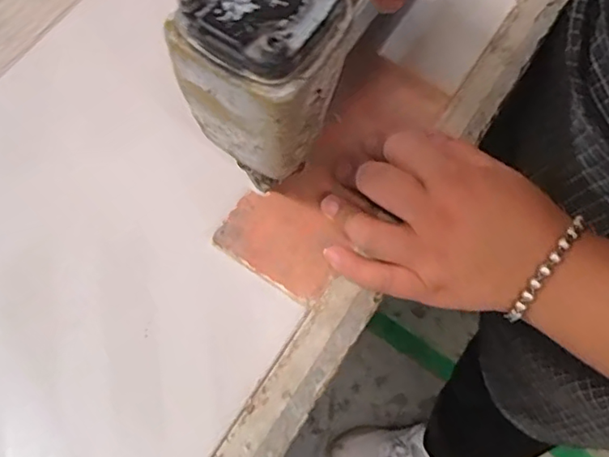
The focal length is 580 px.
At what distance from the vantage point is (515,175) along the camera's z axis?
33.1 cm

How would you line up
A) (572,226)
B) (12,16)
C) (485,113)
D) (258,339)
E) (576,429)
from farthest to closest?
(576,429)
(12,16)
(485,113)
(258,339)
(572,226)

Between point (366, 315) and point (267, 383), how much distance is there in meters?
0.068

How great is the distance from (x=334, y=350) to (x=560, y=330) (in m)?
0.124

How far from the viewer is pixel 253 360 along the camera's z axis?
0.342 m

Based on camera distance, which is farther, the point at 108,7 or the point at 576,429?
the point at 576,429

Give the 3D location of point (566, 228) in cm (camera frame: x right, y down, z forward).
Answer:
(14.2, 0.0, 31.4)

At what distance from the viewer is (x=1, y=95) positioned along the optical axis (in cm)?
39.0

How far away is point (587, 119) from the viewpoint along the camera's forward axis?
1.135 feet

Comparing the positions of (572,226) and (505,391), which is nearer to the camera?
(572,226)

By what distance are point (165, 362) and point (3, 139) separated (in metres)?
0.182

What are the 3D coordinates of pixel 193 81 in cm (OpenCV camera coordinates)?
(-4.4, -5.9, 23.1)

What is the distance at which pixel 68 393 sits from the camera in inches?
12.87

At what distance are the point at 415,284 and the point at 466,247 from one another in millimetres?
35

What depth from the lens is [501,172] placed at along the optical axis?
0.330m

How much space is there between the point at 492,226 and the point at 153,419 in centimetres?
21.7

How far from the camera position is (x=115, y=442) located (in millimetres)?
320

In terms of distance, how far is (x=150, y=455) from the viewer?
318 millimetres

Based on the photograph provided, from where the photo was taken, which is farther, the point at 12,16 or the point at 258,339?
the point at 12,16

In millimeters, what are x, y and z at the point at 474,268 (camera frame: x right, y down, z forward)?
(94, 22, 320)

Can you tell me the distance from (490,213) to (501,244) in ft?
0.058

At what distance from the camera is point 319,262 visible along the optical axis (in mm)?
343

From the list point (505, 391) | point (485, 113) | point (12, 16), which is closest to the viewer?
point (485, 113)
